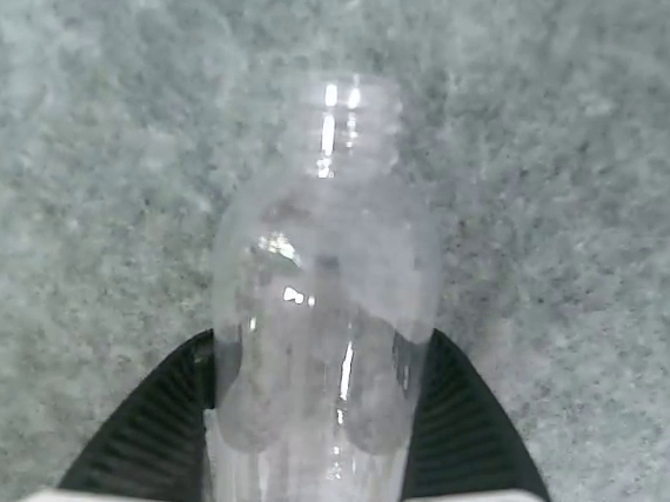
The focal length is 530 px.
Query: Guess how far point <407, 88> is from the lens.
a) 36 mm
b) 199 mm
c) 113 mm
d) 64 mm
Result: c)
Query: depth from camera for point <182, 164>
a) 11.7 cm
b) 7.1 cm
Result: a)
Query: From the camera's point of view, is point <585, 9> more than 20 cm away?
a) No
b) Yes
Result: a)
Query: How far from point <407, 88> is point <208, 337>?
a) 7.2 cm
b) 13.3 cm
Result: a)
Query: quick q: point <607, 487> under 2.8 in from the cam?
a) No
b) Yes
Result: a)
